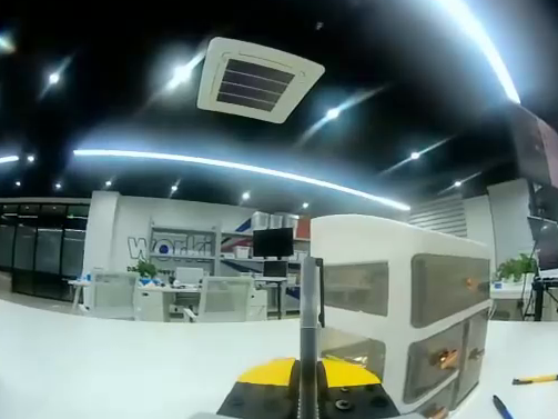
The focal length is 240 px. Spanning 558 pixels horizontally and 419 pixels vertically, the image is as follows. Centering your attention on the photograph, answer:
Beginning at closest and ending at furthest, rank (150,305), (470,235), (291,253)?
1. (150,305)
2. (291,253)
3. (470,235)

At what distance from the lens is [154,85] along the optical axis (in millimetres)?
2082

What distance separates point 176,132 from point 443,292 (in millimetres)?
3440

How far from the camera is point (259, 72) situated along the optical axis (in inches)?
67.11

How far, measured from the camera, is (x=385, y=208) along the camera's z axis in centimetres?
531.0

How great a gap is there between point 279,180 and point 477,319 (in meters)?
4.44

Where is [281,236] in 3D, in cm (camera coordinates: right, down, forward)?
(2.7, 33.7, 296.5)

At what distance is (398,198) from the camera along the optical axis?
4807 mm

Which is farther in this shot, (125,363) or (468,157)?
(468,157)

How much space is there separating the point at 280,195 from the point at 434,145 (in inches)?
130.37

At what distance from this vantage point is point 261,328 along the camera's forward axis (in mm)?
725

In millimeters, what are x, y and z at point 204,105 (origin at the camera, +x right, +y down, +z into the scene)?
(-744, -1039, 2070)

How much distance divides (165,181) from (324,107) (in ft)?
11.45

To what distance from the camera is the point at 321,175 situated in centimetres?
416.5

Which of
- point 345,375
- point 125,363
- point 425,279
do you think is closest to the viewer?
point 345,375

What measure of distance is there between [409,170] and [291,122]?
91.82 inches

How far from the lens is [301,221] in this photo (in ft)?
17.86

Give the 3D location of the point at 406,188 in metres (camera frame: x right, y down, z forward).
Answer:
(2.598, -0.517, 4.333)

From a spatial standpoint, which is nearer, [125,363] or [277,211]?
[125,363]

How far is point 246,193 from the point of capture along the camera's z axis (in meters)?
5.17

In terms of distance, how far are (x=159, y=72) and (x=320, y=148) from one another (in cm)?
244.5

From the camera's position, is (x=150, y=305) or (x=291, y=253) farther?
(x=291, y=253)

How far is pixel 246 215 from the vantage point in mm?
5601
